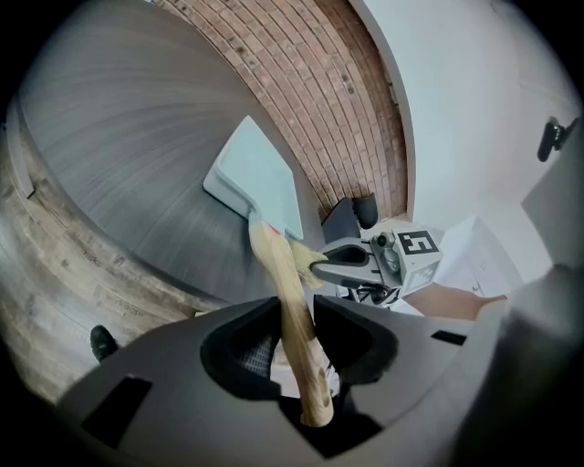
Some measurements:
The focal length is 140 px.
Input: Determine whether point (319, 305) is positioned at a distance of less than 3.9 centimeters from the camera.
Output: nope
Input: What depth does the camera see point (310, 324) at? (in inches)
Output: 3.5 inches
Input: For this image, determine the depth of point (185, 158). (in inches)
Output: 4.3 inches
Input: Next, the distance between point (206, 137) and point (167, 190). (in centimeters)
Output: 11.0 centimeters
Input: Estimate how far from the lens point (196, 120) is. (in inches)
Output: 5.2 inches
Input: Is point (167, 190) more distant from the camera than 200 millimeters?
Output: nope
